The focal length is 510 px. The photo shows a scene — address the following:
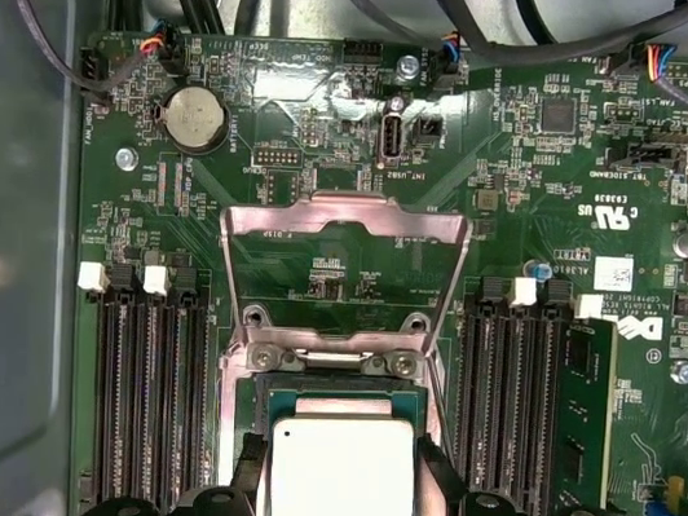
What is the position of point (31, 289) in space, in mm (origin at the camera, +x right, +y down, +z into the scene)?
(-96, 9, 152)

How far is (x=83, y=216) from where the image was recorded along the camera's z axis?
6.89 inches

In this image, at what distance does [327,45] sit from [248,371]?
0.116 m

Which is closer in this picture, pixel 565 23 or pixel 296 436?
pixel 296 436

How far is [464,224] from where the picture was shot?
181mm

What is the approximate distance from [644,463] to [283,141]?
170 millimetres

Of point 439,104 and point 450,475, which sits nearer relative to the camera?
point 450,475

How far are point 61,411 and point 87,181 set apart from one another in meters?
0.081

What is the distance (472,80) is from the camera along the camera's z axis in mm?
182

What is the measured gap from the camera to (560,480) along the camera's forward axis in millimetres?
171

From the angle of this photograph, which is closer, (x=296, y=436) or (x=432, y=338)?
(x=296, y=436)

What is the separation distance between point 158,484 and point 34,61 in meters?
0.143

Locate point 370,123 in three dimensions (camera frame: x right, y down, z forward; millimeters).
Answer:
(9, -46, 180)

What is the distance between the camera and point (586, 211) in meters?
0.183

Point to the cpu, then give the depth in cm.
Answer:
[343,492], 14.5 cm

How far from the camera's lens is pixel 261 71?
179 millimetres

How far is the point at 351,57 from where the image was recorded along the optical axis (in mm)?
178

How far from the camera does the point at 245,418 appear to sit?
0.574 feet
